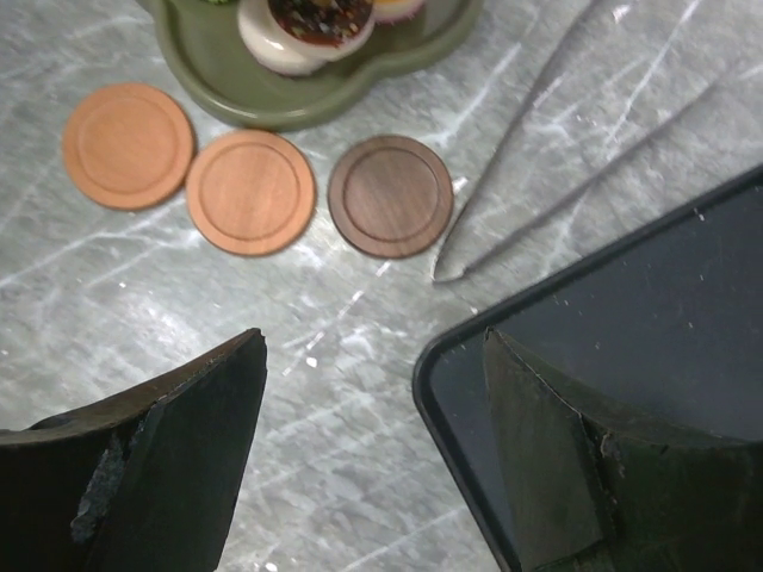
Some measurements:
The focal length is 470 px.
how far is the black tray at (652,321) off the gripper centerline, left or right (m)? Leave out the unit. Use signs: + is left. -0.201
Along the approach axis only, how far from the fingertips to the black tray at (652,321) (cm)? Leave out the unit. 12.2
